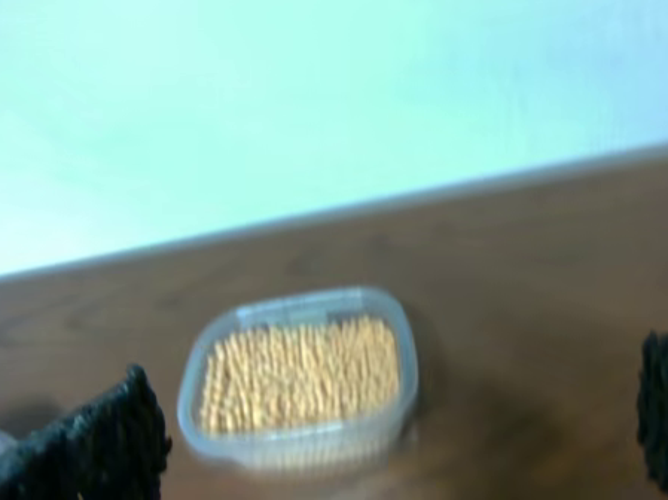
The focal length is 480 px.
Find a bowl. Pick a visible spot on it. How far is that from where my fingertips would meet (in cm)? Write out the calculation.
Where the fingertips would meet: pixel (382, 407), depth ≈ 9.5 cm
Bowl: pixel (339, 441), depth ≈ 28.8 cm
Ahead = object depth − fingertip depth = 28.8 − 9.5 = 19.3 cm
Right of the fingertips ≈ -2.6 cm
Down from the fingertips ≈ 9.2 cm
Total distance = √(ahead² + right² + down²) = √(19.3² + (-2.6)² + 9.2²) = 21.5 cm
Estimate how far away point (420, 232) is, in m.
0.541
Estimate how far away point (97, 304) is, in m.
0.524
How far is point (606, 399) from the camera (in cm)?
35.5
